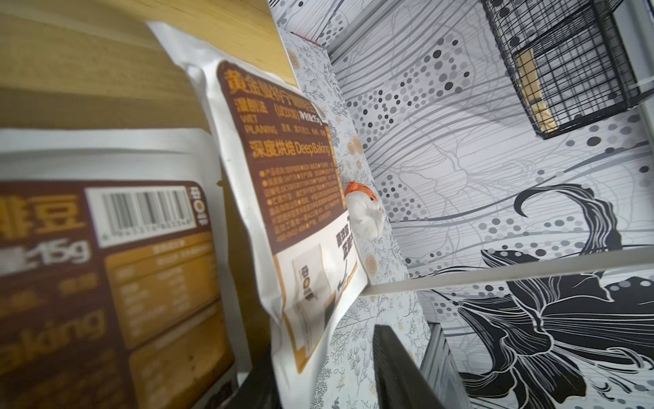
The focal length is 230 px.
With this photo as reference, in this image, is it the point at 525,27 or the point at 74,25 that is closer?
the point at 74,25

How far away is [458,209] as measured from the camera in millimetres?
548

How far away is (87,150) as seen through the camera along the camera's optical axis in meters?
0.063

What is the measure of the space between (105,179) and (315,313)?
79mm

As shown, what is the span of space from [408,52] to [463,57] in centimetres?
11.6

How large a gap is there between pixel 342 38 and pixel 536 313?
73.6 cm

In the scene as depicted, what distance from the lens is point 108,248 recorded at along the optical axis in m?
0.060

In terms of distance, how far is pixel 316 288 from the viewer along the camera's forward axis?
9.7 cm

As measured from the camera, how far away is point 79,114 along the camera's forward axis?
6.6 centimetres

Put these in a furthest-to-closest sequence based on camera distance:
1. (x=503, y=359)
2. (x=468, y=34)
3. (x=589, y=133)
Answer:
(x=503, y=359) → (x=468, y=34) → (x=589, y=133)

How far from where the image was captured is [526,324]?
52.3 cm

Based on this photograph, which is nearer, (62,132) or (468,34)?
(62,132)

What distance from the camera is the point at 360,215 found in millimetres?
393

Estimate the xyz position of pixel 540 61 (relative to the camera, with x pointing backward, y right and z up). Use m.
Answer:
(-0.376, 0.342, 0.220)

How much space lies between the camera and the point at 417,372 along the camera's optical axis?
2.67 inches

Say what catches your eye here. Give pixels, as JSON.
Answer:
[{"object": "brown-labelled pouch", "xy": [293, 169]}]

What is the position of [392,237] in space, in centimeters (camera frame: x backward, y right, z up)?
(-56.6, 15.1, -7.4)

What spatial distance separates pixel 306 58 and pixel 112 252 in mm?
526
